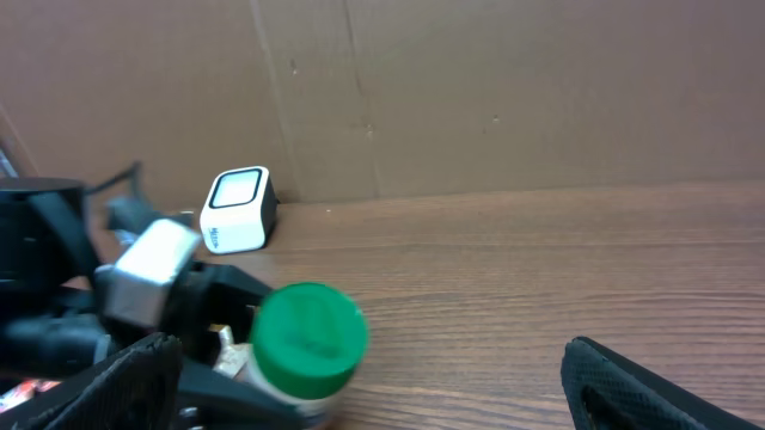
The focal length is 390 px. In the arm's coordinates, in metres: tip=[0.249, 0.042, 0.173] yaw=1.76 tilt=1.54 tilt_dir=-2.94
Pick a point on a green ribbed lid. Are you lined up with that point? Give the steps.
Green ribbed lid: at (308, 335)
Going straight down, the gripper lands: below the image
Offset right in the image ≈ -0.054 m
Offset up in the image ≈ 0.096 m
Image right, in the arm's axes = (cos(yaw), sin(yaw)) = (cos(1.76), sin(1.76)) = (-0.188, 0.982)
Image up, in the arm's axes = (-sin(yaw), cos(yaw)) = (-0.982, -0.188)
Move = offset right × image right + offset up × image up = -0.054 × (-0.188, 0.982) + 0.096 × (-0.982, -0.188) = (-0.084, -0.071) m
Target = tip + move = (0.249, 0.042) + (-0.084, -0.071) = (0.165, -0.029) m
Length of the move = √((-0.084)² + (-0.071)²) = 0.110 m
Lined up (within 0.02 m)? 0.110 ≥ 0.02, so no
